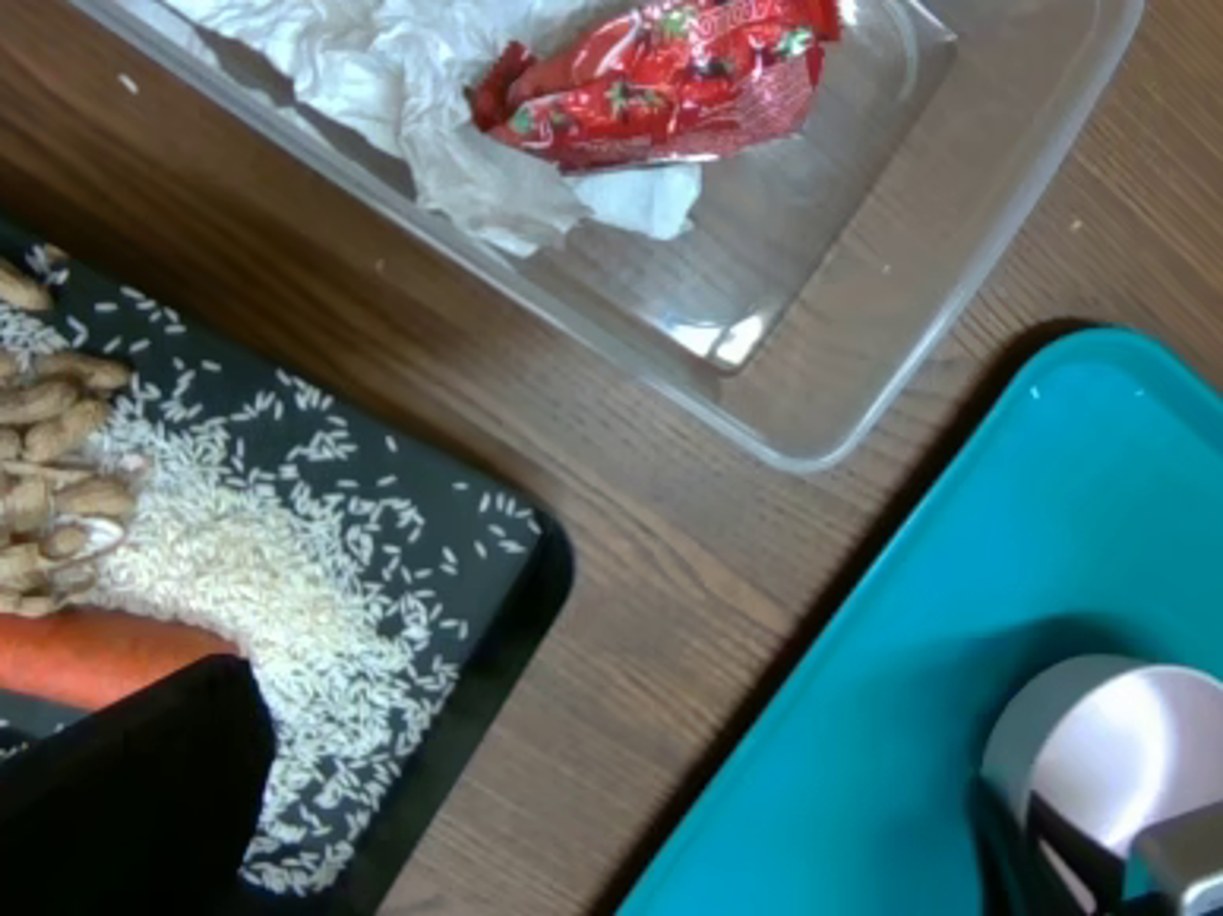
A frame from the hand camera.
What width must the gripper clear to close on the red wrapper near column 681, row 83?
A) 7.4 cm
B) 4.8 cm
B
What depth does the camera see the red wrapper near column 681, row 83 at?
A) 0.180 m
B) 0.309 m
B
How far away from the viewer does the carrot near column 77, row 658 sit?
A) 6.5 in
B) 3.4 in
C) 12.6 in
C
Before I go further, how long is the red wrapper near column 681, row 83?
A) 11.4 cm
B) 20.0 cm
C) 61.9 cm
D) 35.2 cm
A
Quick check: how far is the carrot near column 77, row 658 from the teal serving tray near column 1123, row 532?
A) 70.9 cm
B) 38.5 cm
B
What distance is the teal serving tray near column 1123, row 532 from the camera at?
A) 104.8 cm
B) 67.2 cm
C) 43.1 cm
C
